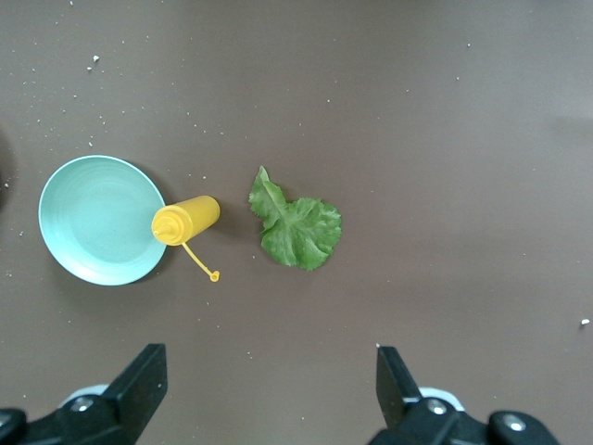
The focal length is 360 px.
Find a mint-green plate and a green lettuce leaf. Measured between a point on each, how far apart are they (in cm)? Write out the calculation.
Mint-green plate: at (99, 203), depth: about 55.0 cm
Green lettuce leaf: at (301, 234), depth: about 54.5 cm
Offset in the image plane: about 31.5 cm
Depth offset = 55.0 - 54.5 = 0.5 cm
Straight-line distance = sqrt(offset in the image plane^2 + depth offset^2) = sqrt(31.5^2 + 0.5^2) = 31.5 cm
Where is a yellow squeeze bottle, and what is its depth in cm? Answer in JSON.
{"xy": [180, 222], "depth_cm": 40.4}
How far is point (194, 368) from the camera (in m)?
0.604
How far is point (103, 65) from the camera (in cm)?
51.7
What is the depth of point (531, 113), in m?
0.516
